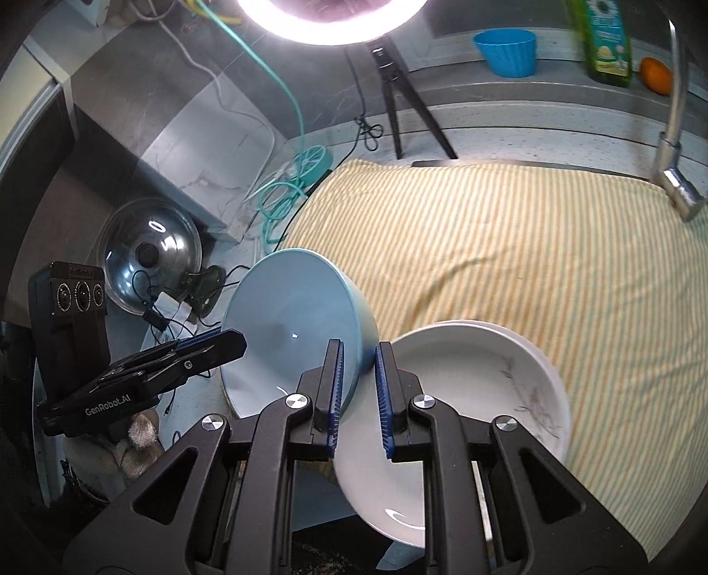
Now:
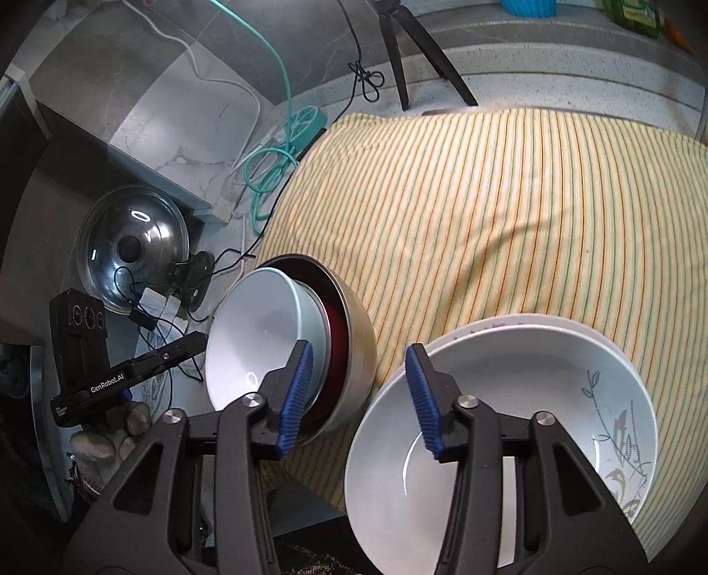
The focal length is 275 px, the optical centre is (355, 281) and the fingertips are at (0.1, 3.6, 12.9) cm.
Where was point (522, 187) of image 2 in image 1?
[477, 230]
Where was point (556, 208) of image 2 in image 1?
[500, 246]
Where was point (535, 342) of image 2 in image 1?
[463, 335]
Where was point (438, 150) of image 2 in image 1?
[418, 198]
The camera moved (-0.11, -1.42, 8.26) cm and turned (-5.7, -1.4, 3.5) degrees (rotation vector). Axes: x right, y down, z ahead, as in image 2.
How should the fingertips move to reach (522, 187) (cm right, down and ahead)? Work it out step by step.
Same point in image 1: (477, 230)
Lens distortion: too large to triangulate
Depth by eye ≈ 18.7 cm
Right of the camera ≈ 13.8 cm
Down from the camera ≈ -7.7 cm
Offset = (right, down, depth) − fingertips = (13.8, -7.7, 18.7) − (0.1, 3.6, 12.9) = (13.7, -11.3, 5.8) cm
Between the fingers? no
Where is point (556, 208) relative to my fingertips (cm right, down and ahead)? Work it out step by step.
Same point in image 1: (500, 246)
Lens distortion: too large to triangulate
Depth by eye ≈ 16.5 cm
Right of the camera ≈ 15.5 cm
Down from the camera ≈ -5.6 cm
Offset = (right, down, depth) − fingertips = (15.5, -5.6, 16.5) − (0.1, 3.6, 12.9) = (15.4, -9.2, 3.6) cm
Between the fingers? no
